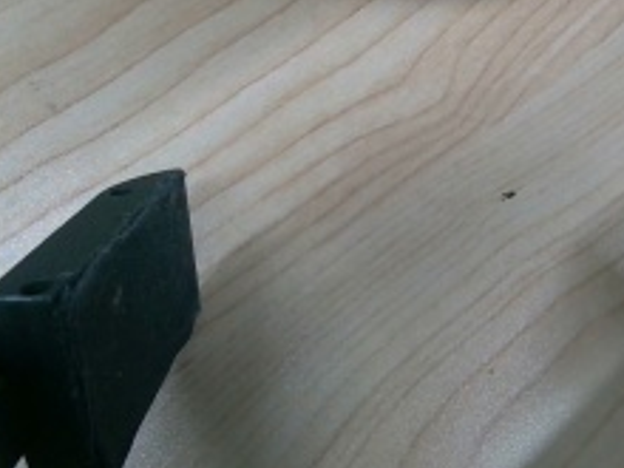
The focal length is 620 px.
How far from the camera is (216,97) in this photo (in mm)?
121

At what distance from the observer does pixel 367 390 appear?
96 millimetres

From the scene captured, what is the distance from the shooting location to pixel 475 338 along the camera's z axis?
3.83 inches

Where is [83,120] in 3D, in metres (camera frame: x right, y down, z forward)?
(-0.043, -0.022, 0.121)

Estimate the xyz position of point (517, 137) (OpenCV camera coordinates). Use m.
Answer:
(0.039, -0.018, 0.111)

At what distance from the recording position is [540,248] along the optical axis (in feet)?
0.336

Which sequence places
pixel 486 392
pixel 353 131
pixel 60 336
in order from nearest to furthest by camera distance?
pixel 60 336
pixel 486 392
pixel 353 131

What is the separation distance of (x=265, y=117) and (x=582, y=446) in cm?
7.9

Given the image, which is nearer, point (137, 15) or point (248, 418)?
point (248, 418)

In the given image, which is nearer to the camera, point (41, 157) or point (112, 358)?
point (112, 358)

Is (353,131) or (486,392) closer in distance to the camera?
(486,392)

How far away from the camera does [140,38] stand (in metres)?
0.128

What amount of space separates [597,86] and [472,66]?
0.97 inches

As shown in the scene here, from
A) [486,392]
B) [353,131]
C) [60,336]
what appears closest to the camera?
[60,336]

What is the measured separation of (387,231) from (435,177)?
14 millimetres

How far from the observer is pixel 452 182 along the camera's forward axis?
0.357 ft

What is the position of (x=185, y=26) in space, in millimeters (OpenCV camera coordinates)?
(-25, -42, 128)

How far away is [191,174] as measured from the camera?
115 millimetres

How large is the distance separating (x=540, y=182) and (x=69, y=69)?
0.094 meters

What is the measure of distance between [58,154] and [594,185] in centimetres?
9.8

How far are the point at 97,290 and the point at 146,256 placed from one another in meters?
0.011

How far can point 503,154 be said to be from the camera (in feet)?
0.362

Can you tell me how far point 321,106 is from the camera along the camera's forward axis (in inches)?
4.64
